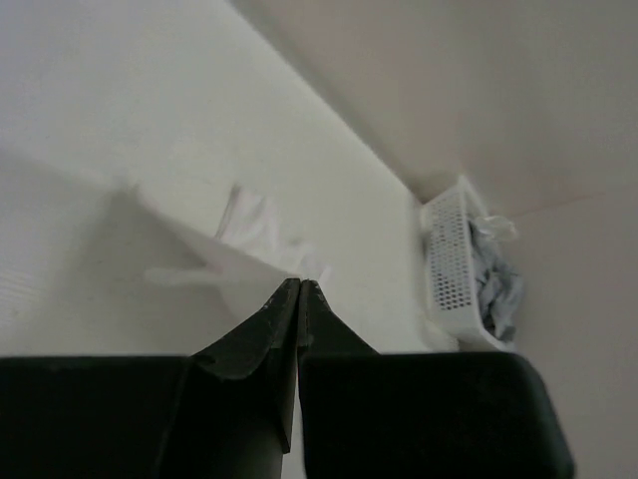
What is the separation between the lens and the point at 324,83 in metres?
0.647

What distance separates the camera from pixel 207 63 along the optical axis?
44.9 centimetres

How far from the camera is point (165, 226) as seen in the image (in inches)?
13.96

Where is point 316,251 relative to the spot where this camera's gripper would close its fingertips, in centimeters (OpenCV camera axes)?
(1.1, -0.7, 37.8)

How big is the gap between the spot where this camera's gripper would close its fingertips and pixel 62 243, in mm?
224

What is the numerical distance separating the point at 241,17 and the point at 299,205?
266mm

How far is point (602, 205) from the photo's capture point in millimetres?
838

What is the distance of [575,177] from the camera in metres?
0.803

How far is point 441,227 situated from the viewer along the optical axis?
82.2 cm

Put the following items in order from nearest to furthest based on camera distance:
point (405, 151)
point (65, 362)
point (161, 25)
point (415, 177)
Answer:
point (65, 362) < point (161, 25) < point (405, 151) < point (415, 177)

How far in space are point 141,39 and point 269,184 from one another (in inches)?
7.94

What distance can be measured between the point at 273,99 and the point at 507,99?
40.0cm

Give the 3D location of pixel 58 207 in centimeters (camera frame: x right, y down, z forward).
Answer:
(-18.9, -2.8, 28.7)

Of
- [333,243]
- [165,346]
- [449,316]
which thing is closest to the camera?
[165,346]

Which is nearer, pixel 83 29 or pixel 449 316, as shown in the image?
pixel 83 29

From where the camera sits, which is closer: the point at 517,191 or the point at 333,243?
the point at 333,243

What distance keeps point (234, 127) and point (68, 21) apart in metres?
0.183

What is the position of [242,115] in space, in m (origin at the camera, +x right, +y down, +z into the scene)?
(-0.084, -0.159, 0.475)

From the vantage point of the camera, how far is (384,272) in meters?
0.668

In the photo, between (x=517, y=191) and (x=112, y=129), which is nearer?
(x=112, y=129)

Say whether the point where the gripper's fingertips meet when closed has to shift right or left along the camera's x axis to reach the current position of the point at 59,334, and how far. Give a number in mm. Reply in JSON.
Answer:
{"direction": "left", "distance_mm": 171}

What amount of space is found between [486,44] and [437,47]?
0.229 feet

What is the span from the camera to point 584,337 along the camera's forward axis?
2.535ft

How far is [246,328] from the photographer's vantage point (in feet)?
0.312

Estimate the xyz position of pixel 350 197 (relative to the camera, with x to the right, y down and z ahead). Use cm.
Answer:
(6.3, -7.8, 63.7)

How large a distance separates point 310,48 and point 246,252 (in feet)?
1.202

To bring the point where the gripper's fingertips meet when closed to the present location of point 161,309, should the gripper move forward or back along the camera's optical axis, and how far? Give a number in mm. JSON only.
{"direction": "forward", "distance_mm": 183}
